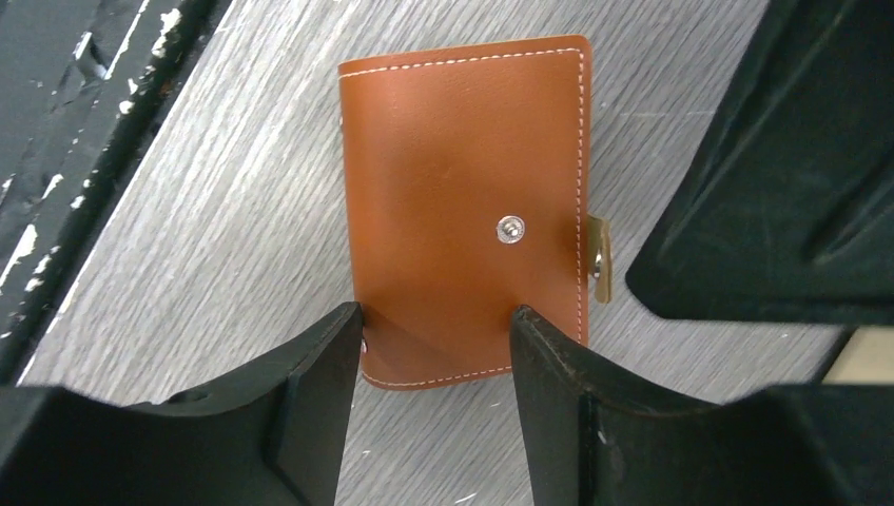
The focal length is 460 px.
Quick one: is the brown card holder under 3 centimeters wide? (Y/N)
Answer:
N
Camera distance of the small round metal stud at pixel (510, 226)? Reply in plain English.
Answer:
Depth: 13.7 centimeters.
